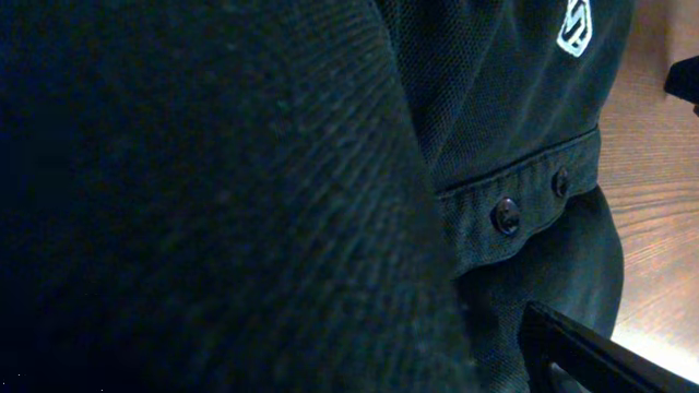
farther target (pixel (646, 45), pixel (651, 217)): pixel (651, 217)
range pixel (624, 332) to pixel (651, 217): 92mm
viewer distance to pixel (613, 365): 63mm
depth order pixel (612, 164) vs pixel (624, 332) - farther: pixel (624, 332)
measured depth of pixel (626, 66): 216mm
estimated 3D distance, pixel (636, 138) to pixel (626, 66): 51mm
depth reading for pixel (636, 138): 236mm
